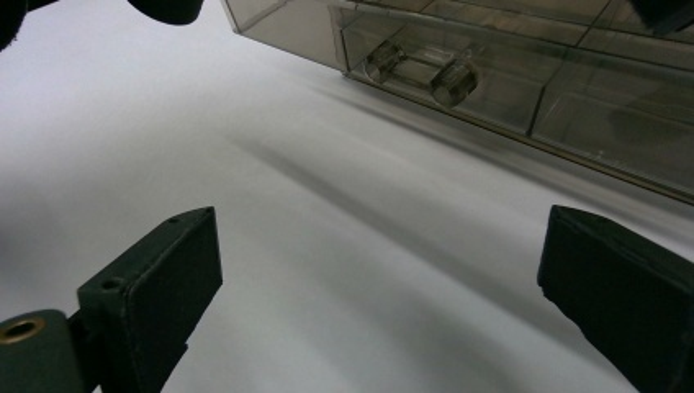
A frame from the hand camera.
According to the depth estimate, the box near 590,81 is 15 centimetres from the camera.
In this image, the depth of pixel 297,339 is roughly 14 centimetres.
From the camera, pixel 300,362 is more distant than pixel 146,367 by 7 centimetres.
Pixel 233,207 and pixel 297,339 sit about 8 centimetres from each other.
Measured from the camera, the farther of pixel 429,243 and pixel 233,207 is pixel 233,207.
